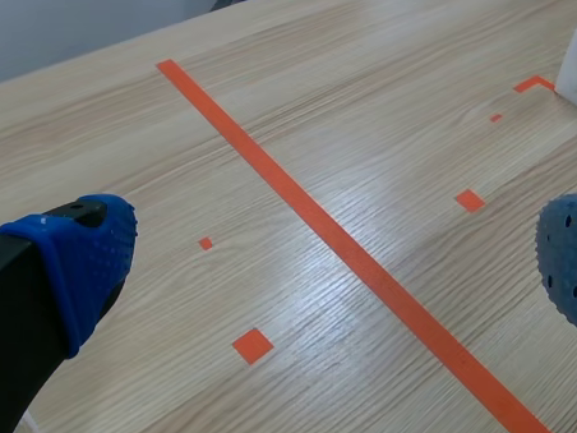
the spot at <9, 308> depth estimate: 8.1 centimeters
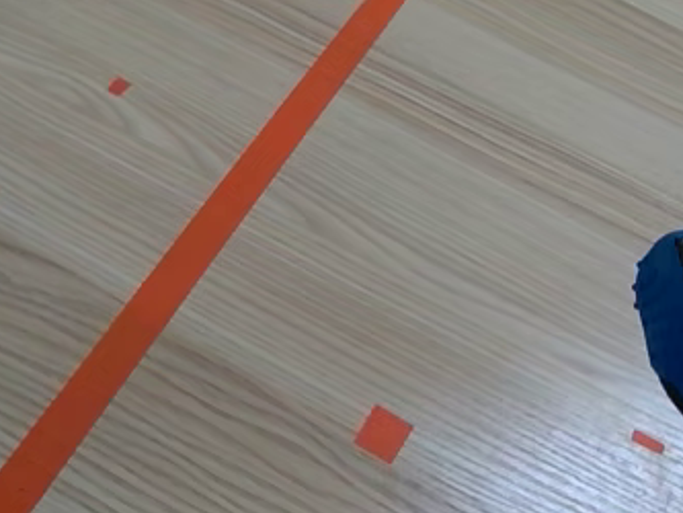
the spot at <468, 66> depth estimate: 44.4 centimeters
